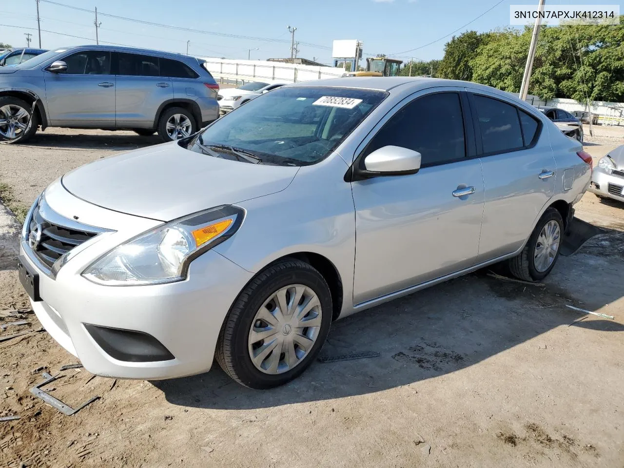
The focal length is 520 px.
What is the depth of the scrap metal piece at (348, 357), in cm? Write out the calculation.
Edge pixels: (317, 360), (379, 353)
True span ≈ 39.3 cm
Span in pixels = √((379 - 317)² + (360 - 353)²) = 62 px
Depth = focal length · true span / span in pixels = 520 · 39.3 / 62 = 329.6 cm
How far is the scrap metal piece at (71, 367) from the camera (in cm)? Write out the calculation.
Edge pixels: (59, 369), (82, 365)
True span ≈ 13.6 cm
Span in pixels = √((82 - 59)² + (369 - 365)²) = 23 px
Depth = focal length · true span / span in pixels = 520 · 13.6 / 23 = 307.5 cm
